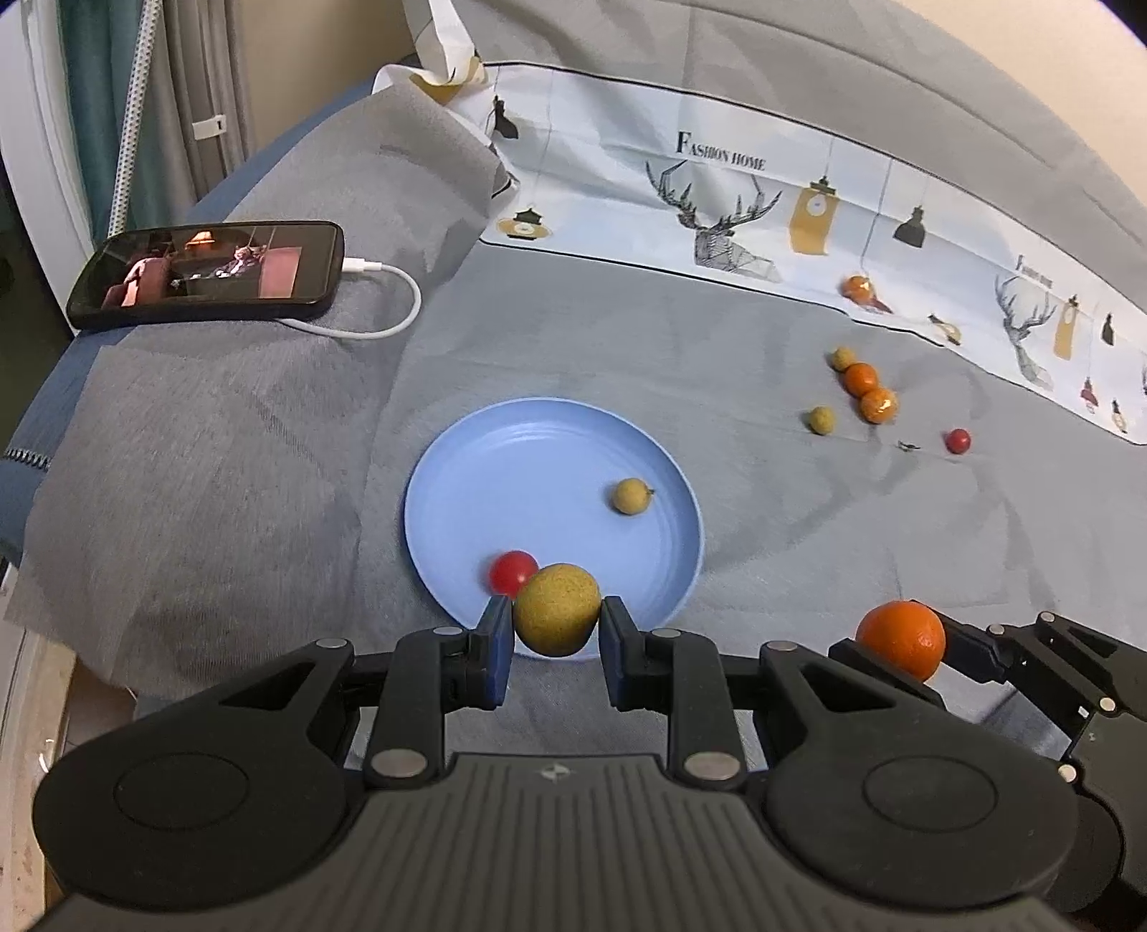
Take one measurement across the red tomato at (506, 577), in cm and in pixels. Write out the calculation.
True size ≈ 3.1 cm
Edges: (494, 592), (526, 553)
Apparent size = √((526 - 494)² + (592 - 553)²) = 50 px
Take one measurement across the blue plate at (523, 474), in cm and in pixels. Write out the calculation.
True size ≈ 19.8 cm
Edges: (404, 512), (699, 514)
Apparent size = √((699 - 404)² + (514 - 512)²) = 295 px
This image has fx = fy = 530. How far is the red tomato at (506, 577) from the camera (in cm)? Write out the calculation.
Depth = focal length · true size / apparent size = 530 · 3.1 / 50 = 32.9 cm
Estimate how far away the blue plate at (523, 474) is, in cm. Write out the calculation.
Depth = focal length · true size / apparent size = 530 · 19.8 / 295 = 35.6 cm
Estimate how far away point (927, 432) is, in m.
0.49
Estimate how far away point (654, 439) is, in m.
0.42
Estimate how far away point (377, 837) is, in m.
0.04
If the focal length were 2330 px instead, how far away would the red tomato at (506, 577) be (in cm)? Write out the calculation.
Depth = focal length · true size / apparent size = 2330 · 3.1 / 50 = 144.5 cm
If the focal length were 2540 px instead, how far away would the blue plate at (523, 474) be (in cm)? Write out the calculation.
Depth = focal length · true size / apparent size = 2540 · 19.8 / 295 = 170.5 cm
